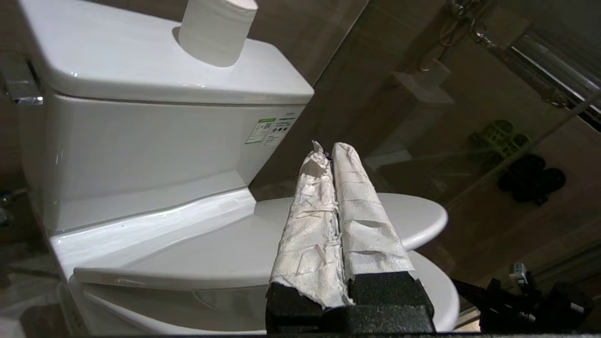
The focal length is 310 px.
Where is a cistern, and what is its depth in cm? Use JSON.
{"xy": [141, 141], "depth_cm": 42.9}
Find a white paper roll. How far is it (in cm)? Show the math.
Location: (217, 31)
Edge pixels: (183, 15), (246, 37)
Size in pixels = √((246 − 183)² + (37 − 15)²) = 67 px
Actual size ≈ 10.0 cm
Distance from the camera = focal length × actual size / size in pixels = 310 × 10.0 / 67 = 46.3 cm
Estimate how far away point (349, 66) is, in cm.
101.4
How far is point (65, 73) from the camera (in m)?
0.322
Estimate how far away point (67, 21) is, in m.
0.383
